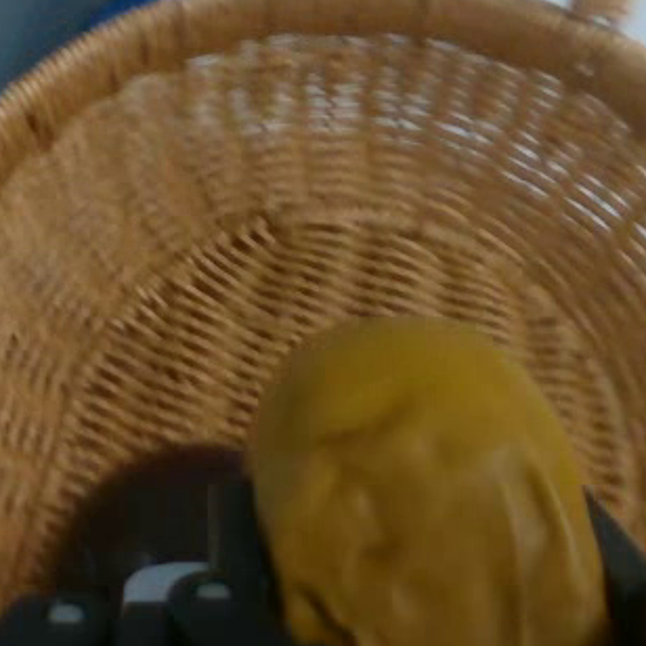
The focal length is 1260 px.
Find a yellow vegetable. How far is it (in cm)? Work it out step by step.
Position in the image: (422, 504)
Opposite edges: (276, 564), (586, 510)
Apparent size = √((586 − 276)² + (564 − 510)²) = 315 px
Physical size ≈ 3.7 cm
Distance = focal length × physical size / apparent size = 1260 × 3.7 / 315 = 14.8 cm
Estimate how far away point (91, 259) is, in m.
0.399
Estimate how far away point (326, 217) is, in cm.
41.4
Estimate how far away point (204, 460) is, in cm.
32.5
